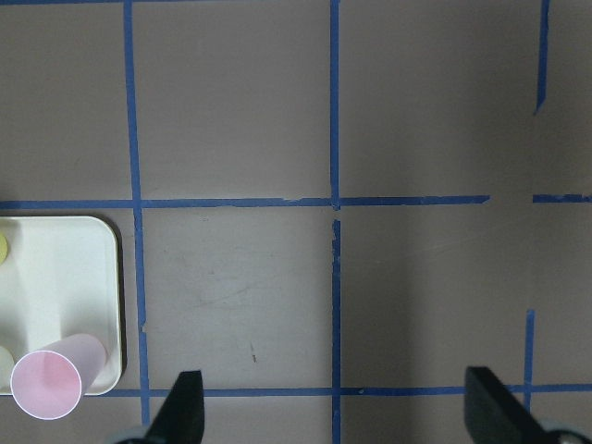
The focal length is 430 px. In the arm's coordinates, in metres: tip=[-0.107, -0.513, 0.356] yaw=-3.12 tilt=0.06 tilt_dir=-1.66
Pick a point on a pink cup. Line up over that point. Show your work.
Pink cup: at (52, 376)
Where the gripper would land: (309, 255)
Gap right in the image ≈ -0.290 m
Gap up in the image ≈ -0.123 m
Image right, in the arm's axes = (cos(yaw), sin(yaw)) = (cos(-3.12), sin(-3.12)) = (-1.000, -0.022)
Image up, in the arm's axes = (-sin(yaw), cos(yaw)) = (0.022, -1.000)
Move = gap right · image right + gap up · image up = -0.290 · (-1.000, -0.022) + (-0.123) · (0.022, -1.000) = (0.287, 0.129) m
Target = tip + move = (-0.107, -0.513) + (0.287, 0.129) = (0.180, -0.384) m
Length of the move = √(0.287² + 0.129²) = 0.315 m
Lined up to begin with (within 0.02 m)? 0.315 ≥ 0.02, so no
